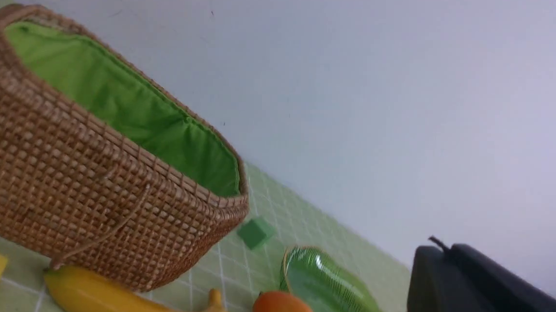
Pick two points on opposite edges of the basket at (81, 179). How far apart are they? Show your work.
True size ≈ 19.9 cm
Edge pixels: (14, 242), (143, 74)
Apparent size = √((143 - 14)² + (242 - 74)²) = 212 px
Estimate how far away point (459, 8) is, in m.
0.765
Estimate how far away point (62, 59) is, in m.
0.397
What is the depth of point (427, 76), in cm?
82.6
